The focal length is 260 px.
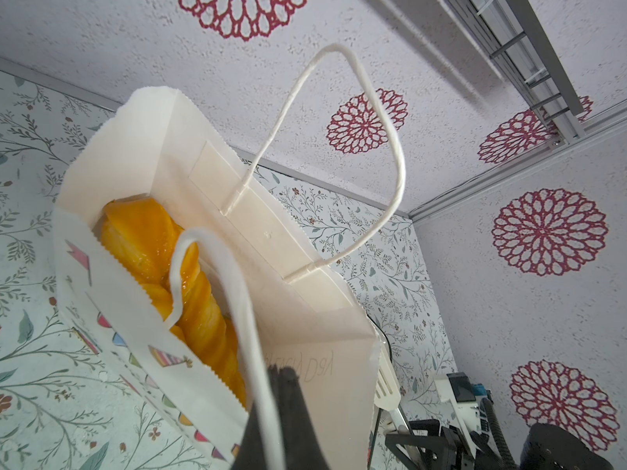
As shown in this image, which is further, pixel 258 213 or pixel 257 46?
pixel 257 46

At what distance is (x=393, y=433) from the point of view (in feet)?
1.373

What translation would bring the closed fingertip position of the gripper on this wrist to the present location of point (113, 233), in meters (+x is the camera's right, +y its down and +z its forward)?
(-0.146, -0.051, 0.098)

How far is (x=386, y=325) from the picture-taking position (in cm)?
65.3

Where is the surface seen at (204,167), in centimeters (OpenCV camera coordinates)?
(-8.2, -4.8, 18.8)

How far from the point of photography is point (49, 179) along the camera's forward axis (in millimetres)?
306

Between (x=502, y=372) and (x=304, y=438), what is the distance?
2.980 feet

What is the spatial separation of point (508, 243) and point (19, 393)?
1.011 meters

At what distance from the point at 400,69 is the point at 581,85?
16.05 inches

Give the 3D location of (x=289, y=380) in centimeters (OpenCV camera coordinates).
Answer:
(-0.8, 4.4, 8.4)

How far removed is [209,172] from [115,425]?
11.64 inches

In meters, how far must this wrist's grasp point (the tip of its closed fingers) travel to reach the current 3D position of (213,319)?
0.186

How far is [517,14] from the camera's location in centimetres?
31.7

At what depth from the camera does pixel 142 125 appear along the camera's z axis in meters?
0.164

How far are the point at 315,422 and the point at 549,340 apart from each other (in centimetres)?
76.8

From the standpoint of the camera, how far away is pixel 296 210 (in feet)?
1.951

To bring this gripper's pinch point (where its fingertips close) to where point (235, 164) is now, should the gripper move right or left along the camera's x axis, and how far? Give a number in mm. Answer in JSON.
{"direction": "left", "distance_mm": 43}

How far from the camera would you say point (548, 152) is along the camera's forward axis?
75.7cm

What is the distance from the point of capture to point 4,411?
0.218m

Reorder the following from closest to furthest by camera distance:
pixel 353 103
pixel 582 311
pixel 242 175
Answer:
pixel 242 175
pixel 353 103
pixel 582 311

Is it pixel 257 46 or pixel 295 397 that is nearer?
pixel 295 397

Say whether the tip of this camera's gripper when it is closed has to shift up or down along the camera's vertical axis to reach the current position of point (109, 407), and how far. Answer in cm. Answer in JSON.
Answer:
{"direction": "down", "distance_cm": 13.4}

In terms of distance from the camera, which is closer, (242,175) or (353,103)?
(242,175)

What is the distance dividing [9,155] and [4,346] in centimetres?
22.3

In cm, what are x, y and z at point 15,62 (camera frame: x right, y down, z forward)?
(-43.7, -23.9, 32.6)

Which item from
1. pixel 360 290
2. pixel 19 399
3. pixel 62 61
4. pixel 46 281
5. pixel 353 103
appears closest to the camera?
pixel 19 399

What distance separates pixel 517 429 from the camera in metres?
0.732
